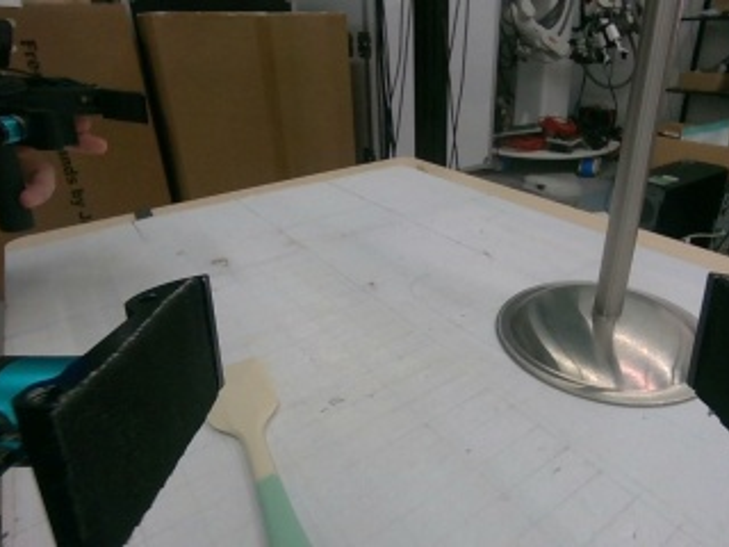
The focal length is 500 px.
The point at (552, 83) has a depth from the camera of 296.2 cm.
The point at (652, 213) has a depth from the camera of 152.4 cm.
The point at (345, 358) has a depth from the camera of 33.0 cm.
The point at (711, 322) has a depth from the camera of 8.0 cm.
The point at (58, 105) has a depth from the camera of 36.7 cm.
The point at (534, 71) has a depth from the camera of 294.6 cm.
